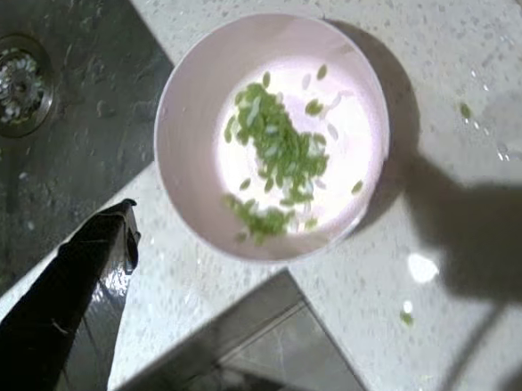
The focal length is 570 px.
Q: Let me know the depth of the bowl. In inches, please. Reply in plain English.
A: Looks like 11.2 in.
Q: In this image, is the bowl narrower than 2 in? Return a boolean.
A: False
